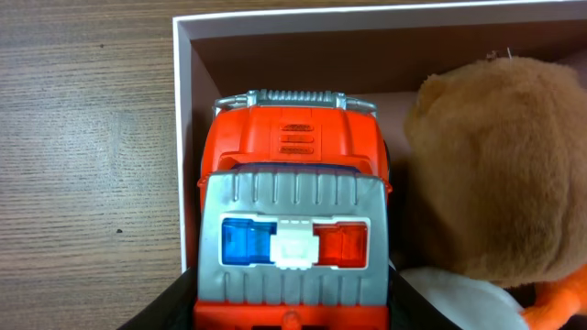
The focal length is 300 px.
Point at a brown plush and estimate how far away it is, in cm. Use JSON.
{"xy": [496, 126], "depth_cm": 11.7}
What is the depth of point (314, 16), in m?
0.105
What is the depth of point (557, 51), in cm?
14.3
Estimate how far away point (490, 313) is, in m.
0.119
